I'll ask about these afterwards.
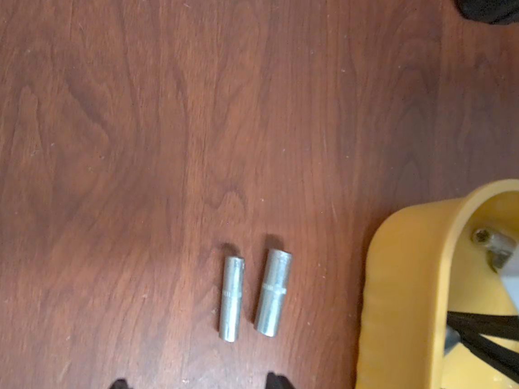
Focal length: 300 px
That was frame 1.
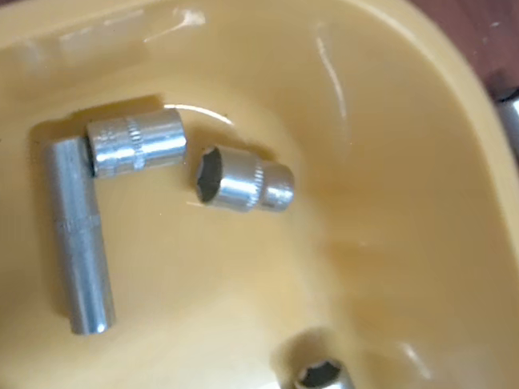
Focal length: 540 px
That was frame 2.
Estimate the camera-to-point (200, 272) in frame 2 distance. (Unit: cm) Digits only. 15.2
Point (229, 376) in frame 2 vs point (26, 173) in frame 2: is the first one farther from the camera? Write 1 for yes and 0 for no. 1
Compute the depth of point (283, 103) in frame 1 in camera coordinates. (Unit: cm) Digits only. 20.9
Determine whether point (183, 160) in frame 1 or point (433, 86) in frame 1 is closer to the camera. point (183, 160) in frame 1
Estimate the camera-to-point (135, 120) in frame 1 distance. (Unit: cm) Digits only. 17.0
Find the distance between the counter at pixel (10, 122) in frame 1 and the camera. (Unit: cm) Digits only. 14.4
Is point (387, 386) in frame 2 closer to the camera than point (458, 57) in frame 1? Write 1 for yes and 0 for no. 1
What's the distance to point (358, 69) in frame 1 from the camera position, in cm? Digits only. 23.5
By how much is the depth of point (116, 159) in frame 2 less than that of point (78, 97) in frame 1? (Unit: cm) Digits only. 2.5
